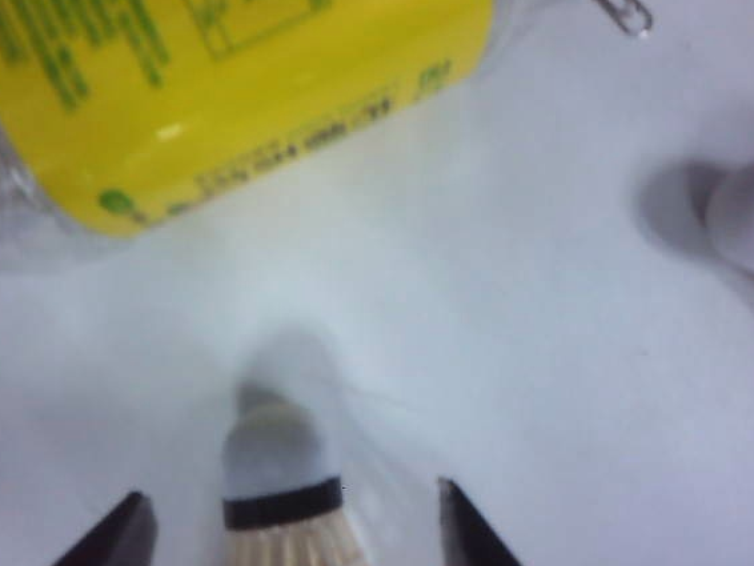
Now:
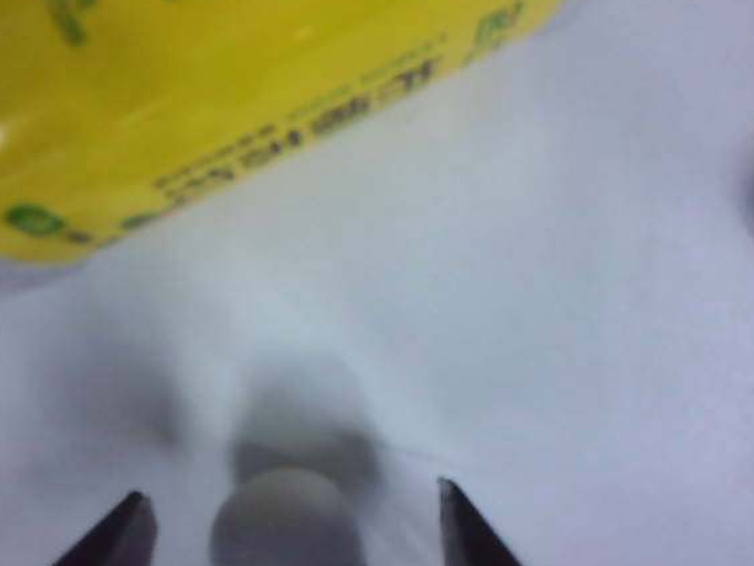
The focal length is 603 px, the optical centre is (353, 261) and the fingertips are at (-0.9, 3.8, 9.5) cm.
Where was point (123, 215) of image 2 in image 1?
[170, 202]
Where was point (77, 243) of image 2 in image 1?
[138, 222]
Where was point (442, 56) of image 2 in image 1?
[396, 96]
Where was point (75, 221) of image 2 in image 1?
[140, 205]
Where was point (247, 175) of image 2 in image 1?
[256, 177]
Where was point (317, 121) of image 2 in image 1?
[308, 140]
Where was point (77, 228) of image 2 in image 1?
[141, 210]
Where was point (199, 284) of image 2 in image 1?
[217, 261]
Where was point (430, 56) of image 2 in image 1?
[387, 96]
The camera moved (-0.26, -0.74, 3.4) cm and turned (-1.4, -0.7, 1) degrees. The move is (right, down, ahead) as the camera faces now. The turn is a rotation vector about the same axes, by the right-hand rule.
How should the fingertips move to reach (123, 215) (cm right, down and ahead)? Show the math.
In image 1: (170, 202)
Lens distortion: small
Without the rotation = (170, 202) rotated by (1.4, 0.7, -1) degrees = (176, 190)
Shift in x = 176 − 123 = 53 px
Pixels from centre = 176 − 353 = -177 px
Depth = (focal length × move right − pixels from centre × move ahead) ÷ shift = (603 × (-0.26) − (-177) × 3.4) ÷ 53 = (-156.78 − (-601.8)) ÷ 53 = 445.02 ÷ 53 = 8.4 cm
Right of the camera = (x − centre x) × depth ÷ focal length = (123 − 353) × 8.4 ÷ 603 = -3.2 cm
Down from the camera = (y − centre y) × depth ÷ focal length = (215 − 261) × 8.4 ÷ 603 = -0.6 cm
From the fingertips = (right, down, depth) − fingertips = (-3.2, -0.6, 8.4) − (-0.9, 3.8, 9.5) = (-2.3, -4.4, -1.1) cm
Would the fingertips close on that exact spot? no
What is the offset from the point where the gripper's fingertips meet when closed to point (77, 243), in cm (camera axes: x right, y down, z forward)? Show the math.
In image 1: (138, 222)
Lens distortion: small
Without the rotation = (138, 222) rotated by (1.4, 0.7, -1) degrees = (145, 211)
Shift in x = 145 − 77 = 68 px
Pixels from centre = 145 − 353 = -208 px
Depth = (focal length × move right − pixels from centre × move ahead) ÷ shift = (603 × (-0.26) − (-208) × 3.4) ÷ 68 = (-156.78 − (-707.2)) ÷ 68 = 550.42 ÷ 68 = 8.1 cm
Right of the camera = (x − centre x) × depth ÷ focal length = (77 − 353) × 8.1 ÷ 603 = -3.7 cm
Down from the camera = (y − centre y) × depth ÷ focal length = (243 − 261) × 8.1 ÷ 603 = -0.2 cm
From the fingertips = (right, down, depth) − fingertips = (-3.7, -0.2, 8.1) − (-0.9, 3.8, 9.5) = (-2.8, -4.0, -1.4) cm
Would the fingertips close on that exact spot? no
